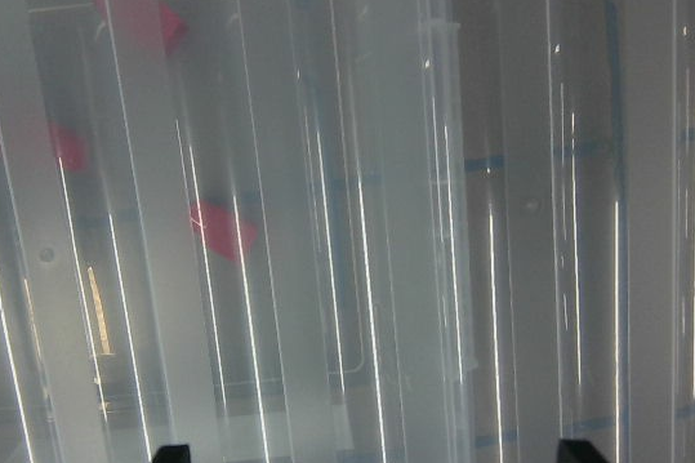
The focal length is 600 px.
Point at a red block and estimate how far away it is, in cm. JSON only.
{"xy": [213, 223], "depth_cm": 46.9}
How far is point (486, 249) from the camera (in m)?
0.490
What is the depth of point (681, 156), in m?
0.485
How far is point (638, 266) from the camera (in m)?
0.499
